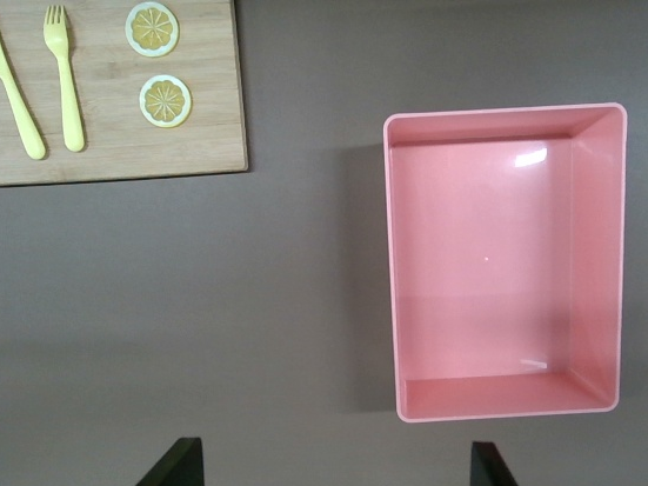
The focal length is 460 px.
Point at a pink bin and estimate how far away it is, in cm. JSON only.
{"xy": [505, 260], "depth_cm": 56.0}
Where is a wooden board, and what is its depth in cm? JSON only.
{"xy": [115, 111], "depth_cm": 52.7}
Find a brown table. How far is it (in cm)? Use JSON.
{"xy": [298, 306], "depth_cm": 57.2}
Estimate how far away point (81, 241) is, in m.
0.560
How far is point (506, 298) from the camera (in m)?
0.567
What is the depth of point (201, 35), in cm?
51.4
